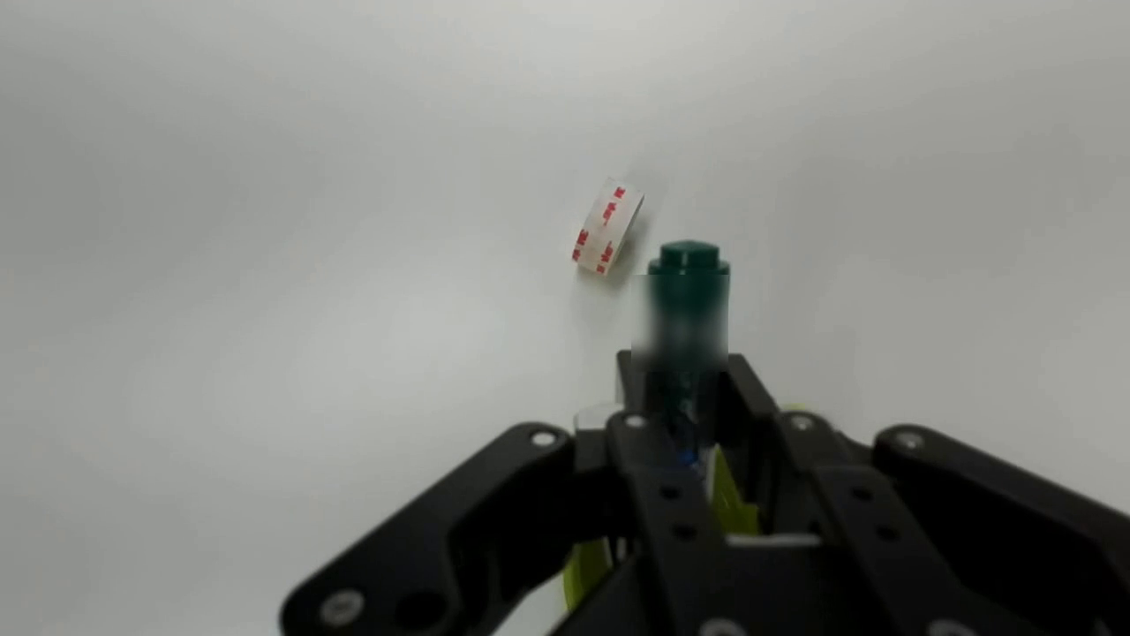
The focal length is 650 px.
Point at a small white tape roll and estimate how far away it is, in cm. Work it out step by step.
Position in the image: (618, 204)
Edge pixels: (587, 268), (626, 183)
Size in the image = sqrt((626 - 587)**2 + (268 - 183)**2) = 94 px
True size ~ 4.3 cm
Depth = focal length * true size / size in the image = 650 * 4.3 / 94 = 29.7 cm
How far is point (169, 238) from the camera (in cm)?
32.4
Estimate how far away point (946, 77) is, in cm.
35.0
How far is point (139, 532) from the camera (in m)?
0.303
